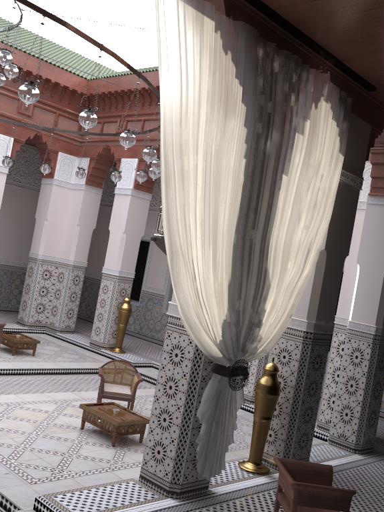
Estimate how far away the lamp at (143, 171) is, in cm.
396.7
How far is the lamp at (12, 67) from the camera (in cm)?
328.8
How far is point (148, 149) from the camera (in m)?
3.010
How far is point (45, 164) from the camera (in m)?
4.491
